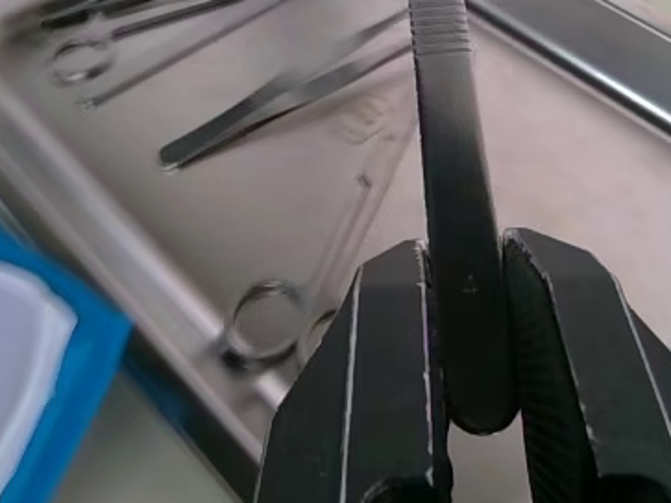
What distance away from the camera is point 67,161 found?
9.64 inches

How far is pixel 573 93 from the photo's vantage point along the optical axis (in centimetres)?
27.2

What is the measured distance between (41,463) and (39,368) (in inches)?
0.82

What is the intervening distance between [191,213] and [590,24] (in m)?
0.168

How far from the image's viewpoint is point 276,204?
0.241 meters

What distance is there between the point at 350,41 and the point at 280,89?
0.041 m

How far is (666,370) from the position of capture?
6.5cm

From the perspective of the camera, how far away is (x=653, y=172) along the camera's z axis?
24.7cm

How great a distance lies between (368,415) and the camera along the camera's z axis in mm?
64

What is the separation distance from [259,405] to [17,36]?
188 millimetres

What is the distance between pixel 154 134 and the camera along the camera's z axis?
261mm

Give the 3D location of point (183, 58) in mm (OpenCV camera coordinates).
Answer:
(-60, -77, 288)

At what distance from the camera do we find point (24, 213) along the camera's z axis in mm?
209

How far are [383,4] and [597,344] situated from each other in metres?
0.270

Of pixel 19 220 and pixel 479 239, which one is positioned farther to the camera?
pixel 19 220

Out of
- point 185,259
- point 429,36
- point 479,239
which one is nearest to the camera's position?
point 479,239

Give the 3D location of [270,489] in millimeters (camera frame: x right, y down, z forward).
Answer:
(-5, 20, 61)

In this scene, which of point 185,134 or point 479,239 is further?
point 185,134

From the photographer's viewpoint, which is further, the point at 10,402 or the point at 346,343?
the point at 10,402

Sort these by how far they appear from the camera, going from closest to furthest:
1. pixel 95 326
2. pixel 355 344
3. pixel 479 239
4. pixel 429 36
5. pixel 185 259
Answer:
pixel 355 344
pixel 479 239
pixel 429 36
pixel 95 326
pixel 185 259

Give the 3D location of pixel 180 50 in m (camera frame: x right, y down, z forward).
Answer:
(-0.062, -0.080, 0.291)

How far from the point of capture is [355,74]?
282 mm

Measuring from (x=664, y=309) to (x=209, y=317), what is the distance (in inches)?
5.35
